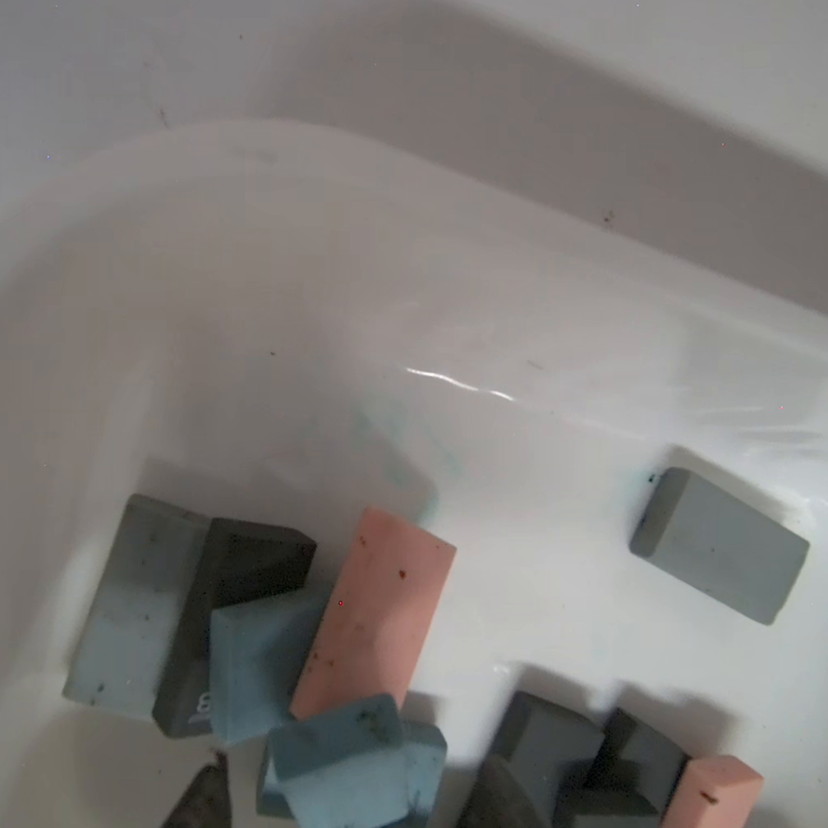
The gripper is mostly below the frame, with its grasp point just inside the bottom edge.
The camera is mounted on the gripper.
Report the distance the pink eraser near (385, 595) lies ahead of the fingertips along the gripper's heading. Approximately 3.3 cm.
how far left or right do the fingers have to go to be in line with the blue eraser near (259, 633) 1.8 cm to the left.
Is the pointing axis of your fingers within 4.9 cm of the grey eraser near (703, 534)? No.
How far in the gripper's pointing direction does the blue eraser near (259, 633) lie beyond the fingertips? Approximately 2.6 cm.
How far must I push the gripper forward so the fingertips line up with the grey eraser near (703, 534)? Approximately 6.0 cm.
